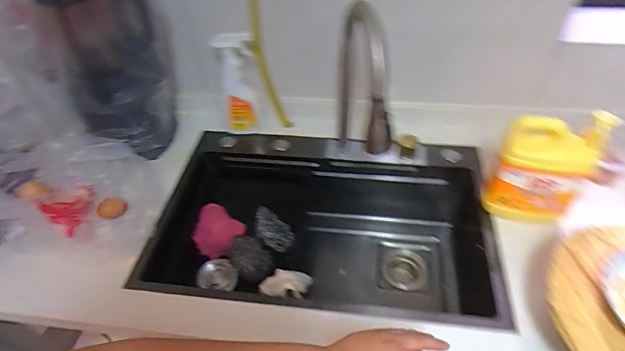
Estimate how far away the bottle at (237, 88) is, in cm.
96.2
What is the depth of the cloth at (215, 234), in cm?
92.5
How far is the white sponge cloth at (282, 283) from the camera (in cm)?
78.9
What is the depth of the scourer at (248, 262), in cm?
88.3
